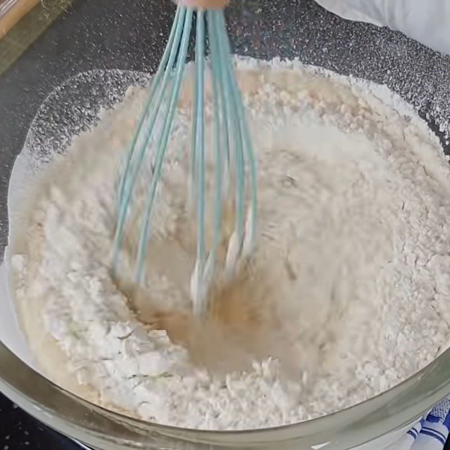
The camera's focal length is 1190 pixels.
[INFO] camera range to the teal silicone whisk near (223, 148): 56.3 cm
[INFO] breadth of the teal silicone whisk near (223, 148): 5.6 cm
